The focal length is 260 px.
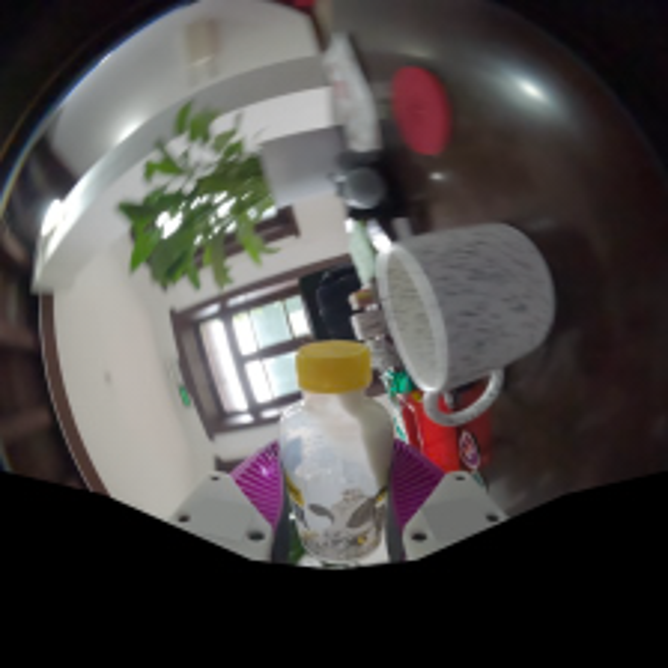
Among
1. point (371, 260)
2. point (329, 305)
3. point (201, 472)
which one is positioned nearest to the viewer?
point (371, 260)

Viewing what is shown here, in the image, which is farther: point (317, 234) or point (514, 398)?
point (317, 234)

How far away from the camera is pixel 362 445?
0.100m

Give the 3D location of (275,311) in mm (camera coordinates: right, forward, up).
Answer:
(-814, 3538, 297)

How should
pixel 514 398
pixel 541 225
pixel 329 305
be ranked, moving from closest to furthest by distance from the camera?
pixel 541 225, pixel 514 398, pixel 329 305

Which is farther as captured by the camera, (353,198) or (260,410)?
(260,410)

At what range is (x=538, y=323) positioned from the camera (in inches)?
4.33

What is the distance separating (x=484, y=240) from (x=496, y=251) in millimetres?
10

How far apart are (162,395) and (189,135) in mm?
3378

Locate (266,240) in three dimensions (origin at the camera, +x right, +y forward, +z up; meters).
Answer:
(-0.860, 3.085, 1.178)

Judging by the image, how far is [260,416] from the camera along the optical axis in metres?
3.459

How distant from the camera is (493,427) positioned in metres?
0.212

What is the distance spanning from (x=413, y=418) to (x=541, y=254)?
0.332 metres

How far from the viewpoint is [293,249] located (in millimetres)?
3179

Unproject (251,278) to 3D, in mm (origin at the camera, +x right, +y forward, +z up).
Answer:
(-1065, 3195, 698)

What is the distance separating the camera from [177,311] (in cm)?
315.6

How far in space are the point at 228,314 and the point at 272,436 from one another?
5.948 feet

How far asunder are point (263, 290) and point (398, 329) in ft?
11.004

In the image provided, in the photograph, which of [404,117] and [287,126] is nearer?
[404,117]

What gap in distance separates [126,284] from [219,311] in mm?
1447

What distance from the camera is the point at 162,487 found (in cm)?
217.6

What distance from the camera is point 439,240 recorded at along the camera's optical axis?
12.3 cm

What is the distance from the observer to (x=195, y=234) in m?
0.444
